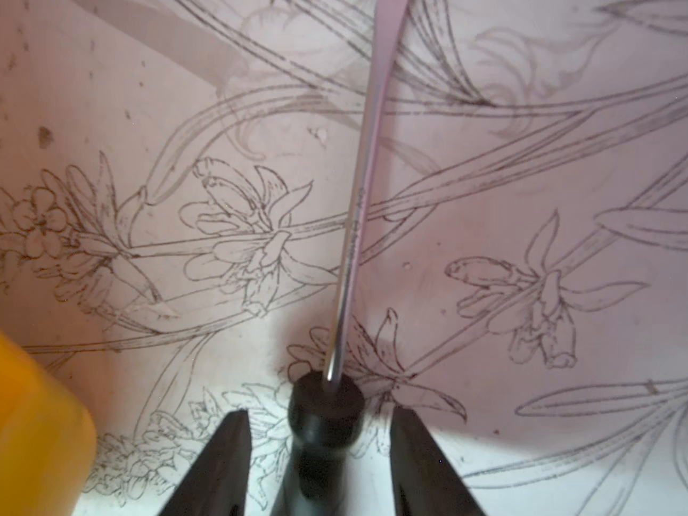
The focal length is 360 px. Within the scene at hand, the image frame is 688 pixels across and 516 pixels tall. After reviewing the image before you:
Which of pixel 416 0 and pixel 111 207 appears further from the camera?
pixel 111 207

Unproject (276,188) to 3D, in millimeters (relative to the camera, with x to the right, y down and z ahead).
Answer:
(-19, -19, 100)

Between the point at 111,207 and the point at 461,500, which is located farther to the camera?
the point at 111,207

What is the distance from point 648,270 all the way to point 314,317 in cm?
8.6

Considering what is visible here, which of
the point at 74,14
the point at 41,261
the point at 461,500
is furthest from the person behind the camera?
the point at 41,261

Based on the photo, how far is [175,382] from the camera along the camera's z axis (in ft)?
0.39

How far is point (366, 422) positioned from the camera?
0.12m

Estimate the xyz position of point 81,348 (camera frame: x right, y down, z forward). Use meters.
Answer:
(-0.092, 0.029, 0.122)

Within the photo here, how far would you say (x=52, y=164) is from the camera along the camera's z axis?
0.10 metres

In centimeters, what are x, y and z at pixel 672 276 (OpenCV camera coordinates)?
(8.0, 0.4, 9.5)

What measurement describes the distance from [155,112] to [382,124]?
0.07m

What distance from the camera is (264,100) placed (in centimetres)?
9.4

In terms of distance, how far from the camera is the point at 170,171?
0.10 m

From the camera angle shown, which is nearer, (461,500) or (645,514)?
(461,500)

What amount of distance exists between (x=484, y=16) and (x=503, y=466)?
115 mm

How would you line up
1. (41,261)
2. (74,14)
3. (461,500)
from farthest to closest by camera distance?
1. (41,261)
2. (74,14)
3. (461,500)

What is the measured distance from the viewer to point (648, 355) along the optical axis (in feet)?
0.33

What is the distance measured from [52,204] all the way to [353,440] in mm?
115

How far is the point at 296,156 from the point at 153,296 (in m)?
0.06

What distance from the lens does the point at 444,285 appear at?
101 mm

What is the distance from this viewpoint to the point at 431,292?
102mm

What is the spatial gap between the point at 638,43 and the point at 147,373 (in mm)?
161

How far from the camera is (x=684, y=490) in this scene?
0.11 meters
